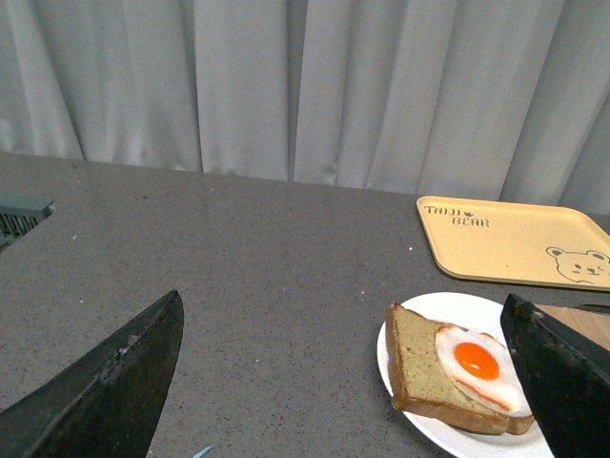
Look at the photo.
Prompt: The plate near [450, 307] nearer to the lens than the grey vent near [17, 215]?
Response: yes

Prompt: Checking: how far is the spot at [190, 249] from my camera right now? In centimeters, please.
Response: 55.1 centimeters

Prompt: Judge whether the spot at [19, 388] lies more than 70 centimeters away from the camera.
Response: no

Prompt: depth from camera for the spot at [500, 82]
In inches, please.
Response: 23.8 inches

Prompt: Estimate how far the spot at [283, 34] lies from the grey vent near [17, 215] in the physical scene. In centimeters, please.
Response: 52.6 centimeters

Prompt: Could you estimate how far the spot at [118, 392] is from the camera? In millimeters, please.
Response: 70 millimeters

